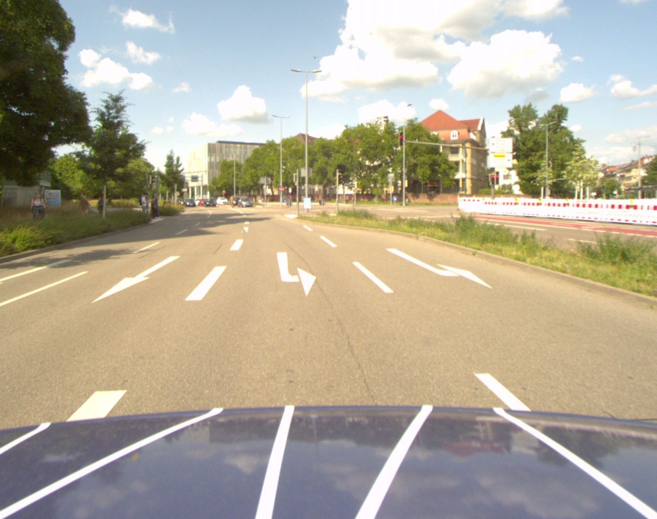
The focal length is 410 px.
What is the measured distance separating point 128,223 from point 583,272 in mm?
19243

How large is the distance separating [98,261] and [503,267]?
408 inches

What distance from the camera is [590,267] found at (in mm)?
8849

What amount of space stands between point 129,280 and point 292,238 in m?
8.13

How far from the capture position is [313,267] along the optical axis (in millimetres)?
9767

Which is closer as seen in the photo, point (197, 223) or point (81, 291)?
point (81, 291)

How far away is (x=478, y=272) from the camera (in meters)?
8.98

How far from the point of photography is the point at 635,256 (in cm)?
851

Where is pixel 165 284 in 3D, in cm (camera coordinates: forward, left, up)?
(798, 328, -49)

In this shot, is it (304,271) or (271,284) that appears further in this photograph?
(304,271)

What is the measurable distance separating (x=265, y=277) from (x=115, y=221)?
48.7ft

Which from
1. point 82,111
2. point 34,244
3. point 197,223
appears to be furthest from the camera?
point 197,223

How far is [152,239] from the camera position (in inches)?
641

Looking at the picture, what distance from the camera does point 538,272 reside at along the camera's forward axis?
325 inches

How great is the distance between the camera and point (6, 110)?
1889cm

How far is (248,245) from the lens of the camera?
14138mm

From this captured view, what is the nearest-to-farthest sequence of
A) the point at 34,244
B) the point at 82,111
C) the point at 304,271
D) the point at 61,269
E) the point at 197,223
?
the point at 304,271 → the point at 61,269 → the point at 34,244 → the point at 82,111 → the point at 197,223

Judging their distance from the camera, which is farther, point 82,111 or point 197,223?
point 197,223

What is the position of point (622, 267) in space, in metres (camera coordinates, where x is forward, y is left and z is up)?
(8.78, -5.76, -0.08)

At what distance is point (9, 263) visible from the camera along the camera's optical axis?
1040 cm

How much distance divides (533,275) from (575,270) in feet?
4.93

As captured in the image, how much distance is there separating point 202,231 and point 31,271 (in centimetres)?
1051

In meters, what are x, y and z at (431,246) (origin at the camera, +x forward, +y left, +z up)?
(12.76, -3.05, 0.44)
